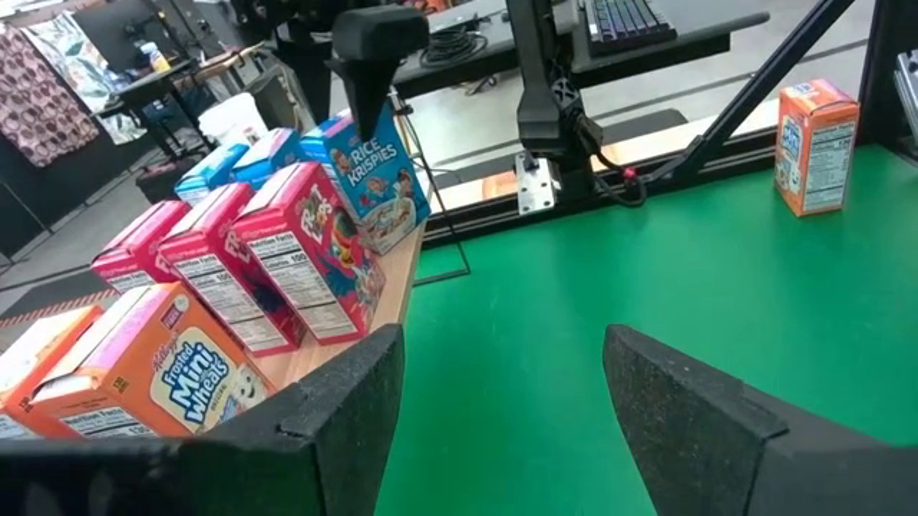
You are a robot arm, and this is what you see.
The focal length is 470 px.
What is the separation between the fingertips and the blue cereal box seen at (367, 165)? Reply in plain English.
Approximately 33.1 cm.
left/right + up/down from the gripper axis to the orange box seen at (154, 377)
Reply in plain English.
Shift 16.7 cm to the left and 7.9 cm down.
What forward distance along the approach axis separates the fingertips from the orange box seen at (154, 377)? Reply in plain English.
10.2 cm from the fingertips.
